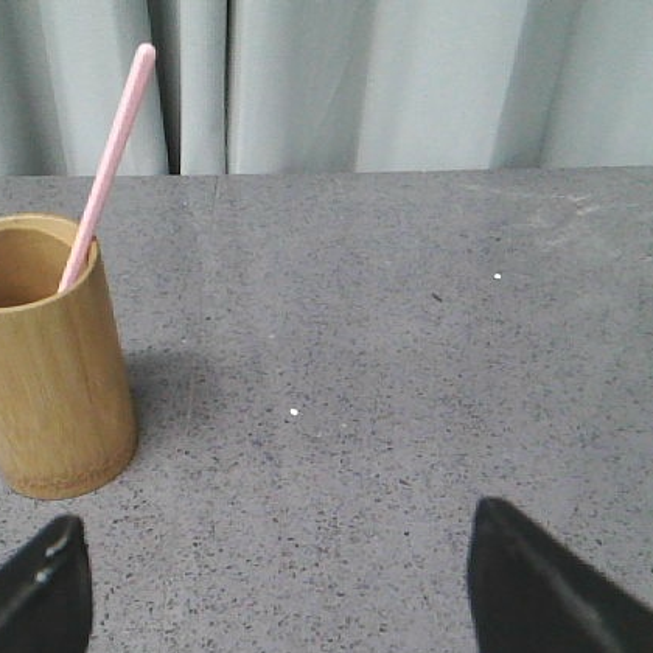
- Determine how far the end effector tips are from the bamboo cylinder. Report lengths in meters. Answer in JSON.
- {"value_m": 0.253}
